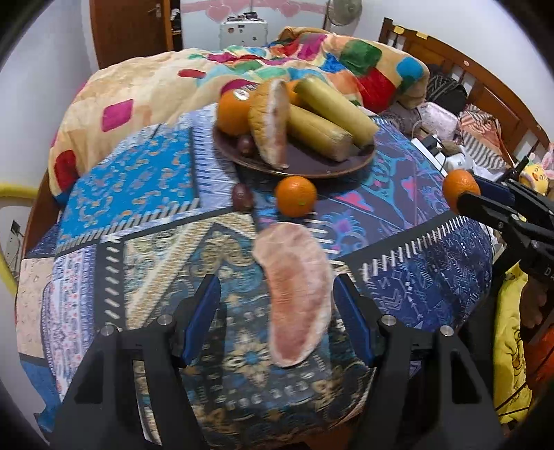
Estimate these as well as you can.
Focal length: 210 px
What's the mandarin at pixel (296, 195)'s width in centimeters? roughly 3.3 centimetres
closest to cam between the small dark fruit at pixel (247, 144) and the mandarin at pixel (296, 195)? the mandarin
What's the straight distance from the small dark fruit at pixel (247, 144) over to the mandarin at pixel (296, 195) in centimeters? roughly 8.1 centimetres
